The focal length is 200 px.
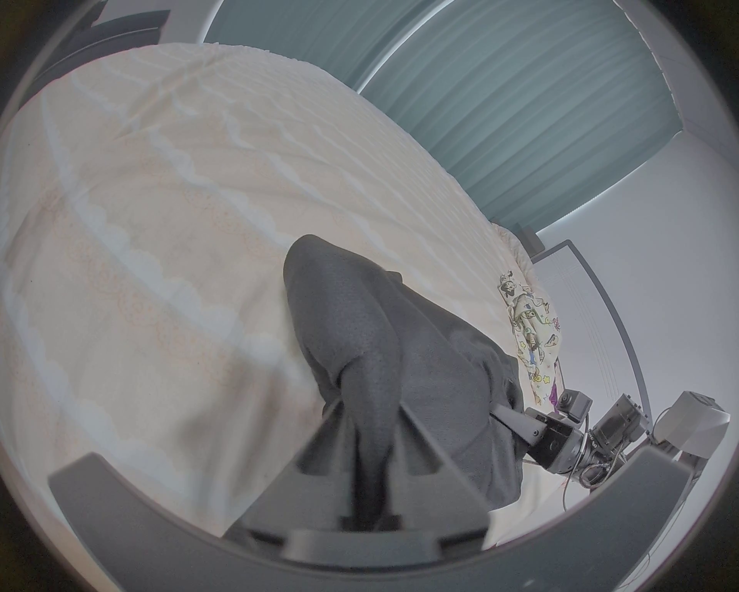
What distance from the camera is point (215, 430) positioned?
0.210 ft

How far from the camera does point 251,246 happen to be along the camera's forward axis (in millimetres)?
115

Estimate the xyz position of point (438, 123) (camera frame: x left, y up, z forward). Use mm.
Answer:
(-466, 1151, 1033)

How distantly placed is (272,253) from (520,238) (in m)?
1.924

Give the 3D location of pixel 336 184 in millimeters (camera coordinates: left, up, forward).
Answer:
(36, 127, 208)

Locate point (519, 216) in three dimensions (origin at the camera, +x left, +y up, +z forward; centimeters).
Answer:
(-130.3, 68.8, 139.3)

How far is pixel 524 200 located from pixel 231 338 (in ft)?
6.424

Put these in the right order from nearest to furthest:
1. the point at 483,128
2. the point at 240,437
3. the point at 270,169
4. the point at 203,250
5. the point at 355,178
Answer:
the point at 240,437 < the point at 203,250 < the point at 270,169 < the point at 355,178 < the point at 483,128

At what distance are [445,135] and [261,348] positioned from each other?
5.251 feet

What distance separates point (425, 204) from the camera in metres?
0.383

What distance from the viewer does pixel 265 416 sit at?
0.082 metres

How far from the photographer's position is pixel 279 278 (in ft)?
0.391

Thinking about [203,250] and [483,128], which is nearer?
[203,250]

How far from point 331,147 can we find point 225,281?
0.261 meters

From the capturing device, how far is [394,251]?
0.713ft

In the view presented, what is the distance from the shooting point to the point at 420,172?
51.8cm

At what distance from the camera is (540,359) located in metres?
0.394

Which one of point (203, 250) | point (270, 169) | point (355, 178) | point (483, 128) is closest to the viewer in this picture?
point (203, 250)

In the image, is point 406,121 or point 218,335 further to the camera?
point 406,121

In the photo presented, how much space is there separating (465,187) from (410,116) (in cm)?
66.1

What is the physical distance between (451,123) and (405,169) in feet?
3.683

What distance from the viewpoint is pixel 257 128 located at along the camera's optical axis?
0.539ft
